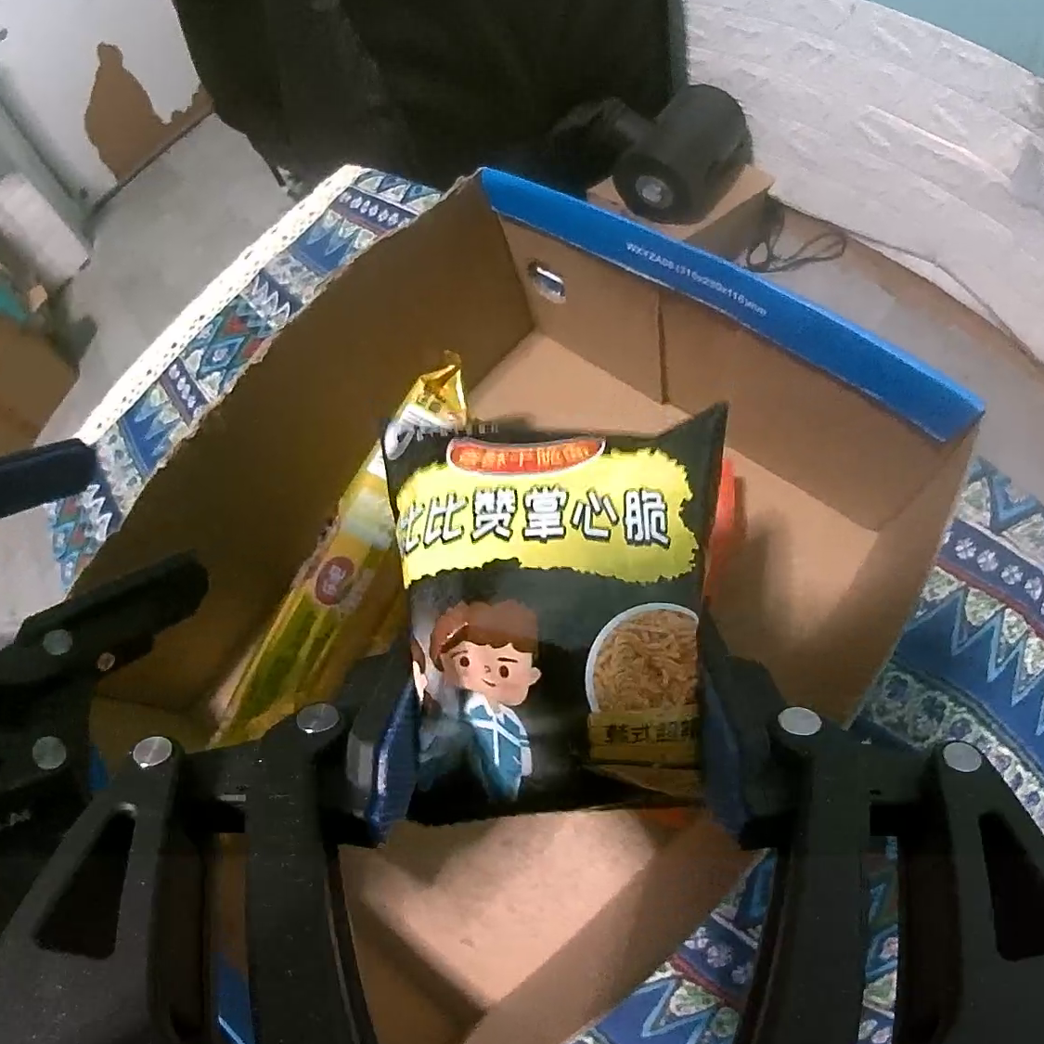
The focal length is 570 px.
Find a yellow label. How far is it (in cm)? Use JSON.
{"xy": [609, 515], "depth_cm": 10.4}
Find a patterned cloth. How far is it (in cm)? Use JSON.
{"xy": [1026, 653], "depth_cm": 18.3}
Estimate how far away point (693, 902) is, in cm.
10.7
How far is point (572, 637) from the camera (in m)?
0.094
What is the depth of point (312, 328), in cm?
20.9
